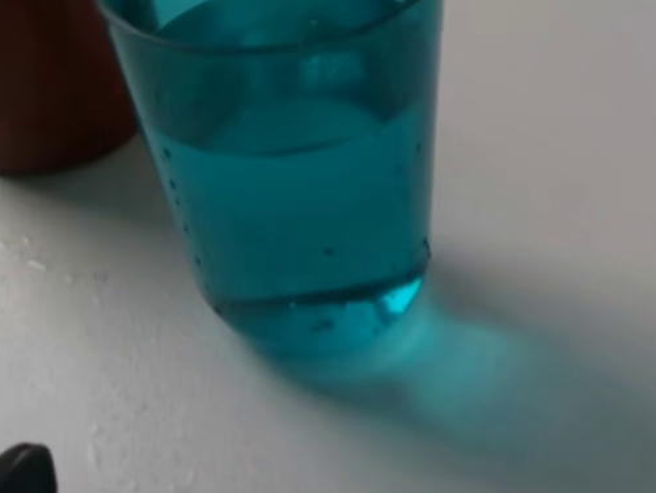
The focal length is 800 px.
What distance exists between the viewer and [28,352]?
0.740ft

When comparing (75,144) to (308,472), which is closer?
(308,472)

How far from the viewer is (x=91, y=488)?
195mm

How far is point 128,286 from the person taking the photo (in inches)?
9.41

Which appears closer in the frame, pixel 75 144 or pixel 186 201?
pixel 186 201

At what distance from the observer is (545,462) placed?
19.3 centimetres

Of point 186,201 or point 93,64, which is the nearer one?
point 186,201

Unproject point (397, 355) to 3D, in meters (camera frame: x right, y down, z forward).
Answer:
(0.019, 0.030, 0.217)

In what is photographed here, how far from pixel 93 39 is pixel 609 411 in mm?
184

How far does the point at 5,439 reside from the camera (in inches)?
8.17

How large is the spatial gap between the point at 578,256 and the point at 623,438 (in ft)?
0.202

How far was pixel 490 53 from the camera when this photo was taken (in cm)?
31.2

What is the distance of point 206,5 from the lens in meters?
0.205

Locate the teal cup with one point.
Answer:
[293, 169]

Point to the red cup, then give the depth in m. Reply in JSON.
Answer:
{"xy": [12, 64], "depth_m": 0.242}

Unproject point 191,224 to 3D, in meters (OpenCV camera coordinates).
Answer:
(-0.031, -0.005, 0.180)

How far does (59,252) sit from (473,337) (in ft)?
0.424

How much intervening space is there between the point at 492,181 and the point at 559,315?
57 mm

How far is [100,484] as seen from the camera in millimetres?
196
